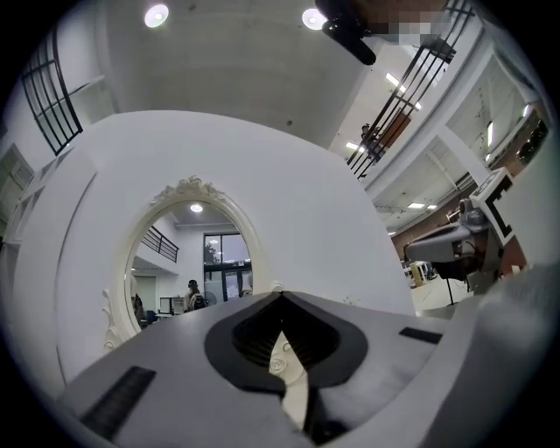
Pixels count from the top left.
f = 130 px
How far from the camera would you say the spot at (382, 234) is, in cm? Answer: about 66.5 cm
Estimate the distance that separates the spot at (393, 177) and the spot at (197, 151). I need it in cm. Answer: about 302.6 cm
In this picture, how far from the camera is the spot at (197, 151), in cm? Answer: about 64.5 cm
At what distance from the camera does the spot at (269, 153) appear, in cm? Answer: about 77.1 cm
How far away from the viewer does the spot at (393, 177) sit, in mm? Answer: about 2009 mm
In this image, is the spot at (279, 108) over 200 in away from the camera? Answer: no
